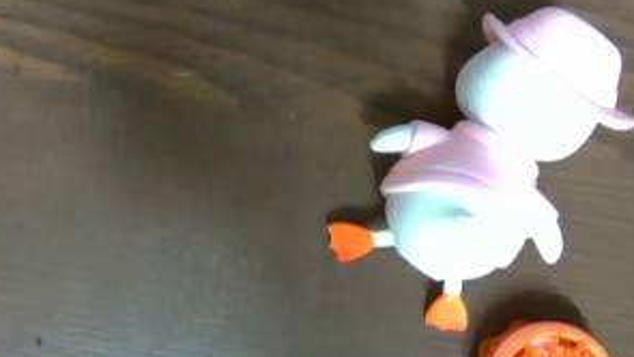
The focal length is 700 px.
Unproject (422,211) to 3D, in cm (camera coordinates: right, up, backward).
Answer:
(3.6, -1.2, -24.7)

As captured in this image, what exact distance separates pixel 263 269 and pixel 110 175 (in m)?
0.071

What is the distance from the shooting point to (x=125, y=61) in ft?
0.909

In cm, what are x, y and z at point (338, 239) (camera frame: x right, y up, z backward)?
(0.8, -2.4, -27.5)

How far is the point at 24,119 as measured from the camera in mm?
268

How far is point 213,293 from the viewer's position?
0.892ft

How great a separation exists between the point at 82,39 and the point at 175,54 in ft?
0.122

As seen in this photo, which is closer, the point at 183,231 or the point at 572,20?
the point at 572,20

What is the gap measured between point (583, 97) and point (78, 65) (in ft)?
0.616

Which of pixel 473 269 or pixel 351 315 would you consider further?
pixel 351 315

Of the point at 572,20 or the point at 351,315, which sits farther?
the point at 351,315

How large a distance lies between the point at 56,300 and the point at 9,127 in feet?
0.231

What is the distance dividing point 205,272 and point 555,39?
6.00 inches

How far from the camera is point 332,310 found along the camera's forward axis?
27.8 cm

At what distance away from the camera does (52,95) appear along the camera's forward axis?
0.271 metres

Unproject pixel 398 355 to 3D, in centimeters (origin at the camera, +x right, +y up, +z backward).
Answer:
(3.2, -7.1, -28.0)

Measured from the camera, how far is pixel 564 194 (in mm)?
299

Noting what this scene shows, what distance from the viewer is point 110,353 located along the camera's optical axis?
26.3 centimetres

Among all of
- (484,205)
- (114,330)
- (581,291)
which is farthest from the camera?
(581,291)

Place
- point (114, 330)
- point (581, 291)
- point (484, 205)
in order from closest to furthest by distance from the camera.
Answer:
point (484, 205) < point (114, 330) < point (581, 291)

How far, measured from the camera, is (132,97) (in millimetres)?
276

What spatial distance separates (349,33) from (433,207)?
88 mm

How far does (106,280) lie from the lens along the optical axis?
10.48 inches
